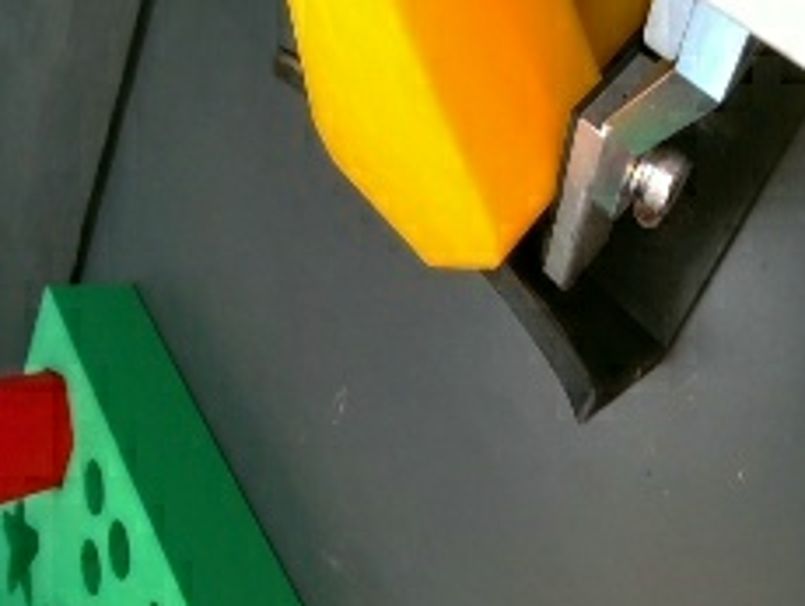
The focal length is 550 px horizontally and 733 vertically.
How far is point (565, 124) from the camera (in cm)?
11.8
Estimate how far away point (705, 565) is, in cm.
16.8
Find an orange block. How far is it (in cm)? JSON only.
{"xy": [446, 54], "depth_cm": 10.6}
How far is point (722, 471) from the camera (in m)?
0.17
